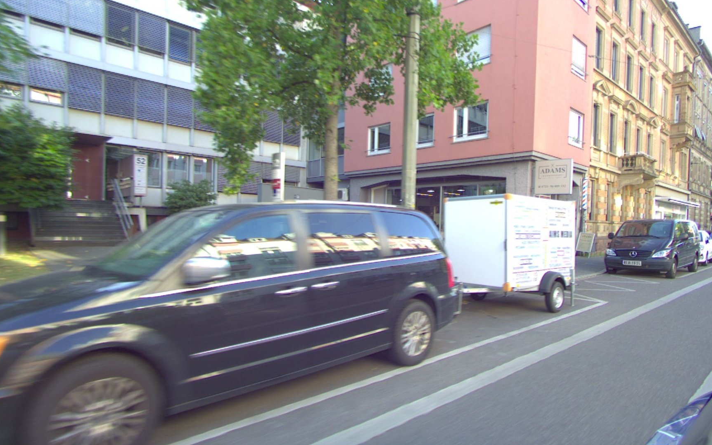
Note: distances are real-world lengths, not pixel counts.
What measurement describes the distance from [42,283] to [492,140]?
1651 cm

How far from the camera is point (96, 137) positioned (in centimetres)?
1940

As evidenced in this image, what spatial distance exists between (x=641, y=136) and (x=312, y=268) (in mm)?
29744

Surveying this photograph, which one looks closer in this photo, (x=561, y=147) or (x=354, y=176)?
(x=561, y=147)

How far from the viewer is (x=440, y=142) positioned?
1888 centimetres

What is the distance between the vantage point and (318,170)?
87.2 ft

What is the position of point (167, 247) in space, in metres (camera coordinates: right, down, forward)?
(-1.43, 0.18, 3.07)

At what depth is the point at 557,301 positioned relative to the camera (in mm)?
7492

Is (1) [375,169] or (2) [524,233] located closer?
(2) [524,233]

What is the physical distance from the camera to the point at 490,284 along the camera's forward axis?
282 inches

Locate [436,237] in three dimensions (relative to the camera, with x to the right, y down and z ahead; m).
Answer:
(0.98, 0.18, 5.04)

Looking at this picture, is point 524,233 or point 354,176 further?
point 354,176

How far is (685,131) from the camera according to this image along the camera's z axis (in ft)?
101

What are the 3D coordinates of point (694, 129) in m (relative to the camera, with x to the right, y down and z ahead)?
(25.34, -6.71, 31.80)

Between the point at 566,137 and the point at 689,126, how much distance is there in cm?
2041

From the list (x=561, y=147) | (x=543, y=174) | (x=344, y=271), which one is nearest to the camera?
(x=344, y=271)

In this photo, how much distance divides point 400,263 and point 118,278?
8.48ft

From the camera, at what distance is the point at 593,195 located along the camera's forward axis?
67.0 feet

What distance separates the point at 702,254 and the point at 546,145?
21.9 ft

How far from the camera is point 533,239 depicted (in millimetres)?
7354

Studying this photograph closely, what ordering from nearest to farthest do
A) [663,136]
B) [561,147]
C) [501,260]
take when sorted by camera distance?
[501,260]
[561,147]
[663,136]

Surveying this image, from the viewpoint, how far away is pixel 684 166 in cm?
3415

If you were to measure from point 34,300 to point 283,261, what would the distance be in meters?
1.80
